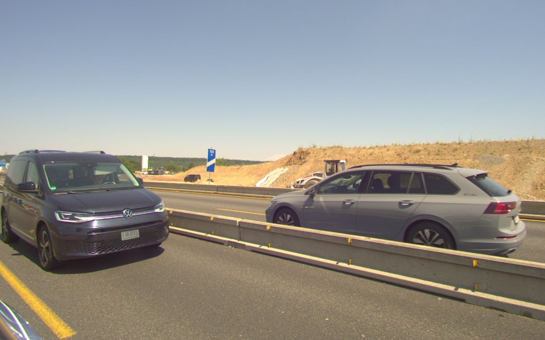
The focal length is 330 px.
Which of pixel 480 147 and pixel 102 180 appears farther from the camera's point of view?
pixel 480 147

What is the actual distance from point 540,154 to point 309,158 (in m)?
27.2

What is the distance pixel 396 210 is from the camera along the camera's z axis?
4947 mm

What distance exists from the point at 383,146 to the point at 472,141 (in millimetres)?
10384

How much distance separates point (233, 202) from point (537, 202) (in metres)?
10.8

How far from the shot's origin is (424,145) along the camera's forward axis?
40.2m

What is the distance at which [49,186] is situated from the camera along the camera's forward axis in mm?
6372

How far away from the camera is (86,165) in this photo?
746cm

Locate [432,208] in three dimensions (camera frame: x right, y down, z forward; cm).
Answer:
(226, 53, 458)

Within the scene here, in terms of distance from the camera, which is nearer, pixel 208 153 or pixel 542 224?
pixel 542 224

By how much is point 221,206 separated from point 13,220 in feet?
21.8

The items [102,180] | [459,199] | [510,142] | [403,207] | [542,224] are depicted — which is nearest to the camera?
[542,224]

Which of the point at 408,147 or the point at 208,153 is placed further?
the point at 408,147

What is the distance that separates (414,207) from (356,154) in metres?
41.6

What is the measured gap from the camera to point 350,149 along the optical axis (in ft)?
153

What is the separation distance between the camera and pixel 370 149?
146 feet

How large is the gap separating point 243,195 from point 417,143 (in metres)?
33.0

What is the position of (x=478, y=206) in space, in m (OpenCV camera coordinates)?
(2.71, 0.46, 4.26)

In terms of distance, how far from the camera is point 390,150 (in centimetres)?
4227

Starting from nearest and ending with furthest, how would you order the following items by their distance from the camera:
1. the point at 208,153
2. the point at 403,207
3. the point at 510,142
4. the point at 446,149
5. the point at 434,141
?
the point at 403,207 → the point at 208,153 → the point at 510,142 → the point at 446,149 → the point at 434,141

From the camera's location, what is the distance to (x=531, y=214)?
3888mm

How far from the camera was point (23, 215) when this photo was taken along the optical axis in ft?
19.6

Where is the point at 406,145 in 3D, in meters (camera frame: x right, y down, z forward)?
(17.19, -3.03, 41.58)
